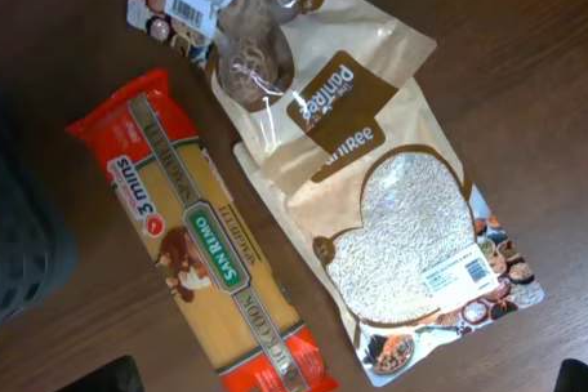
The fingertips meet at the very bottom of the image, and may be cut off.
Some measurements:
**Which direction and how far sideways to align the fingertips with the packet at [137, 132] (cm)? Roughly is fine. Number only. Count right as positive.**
-18

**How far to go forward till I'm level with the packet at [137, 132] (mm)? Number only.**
270

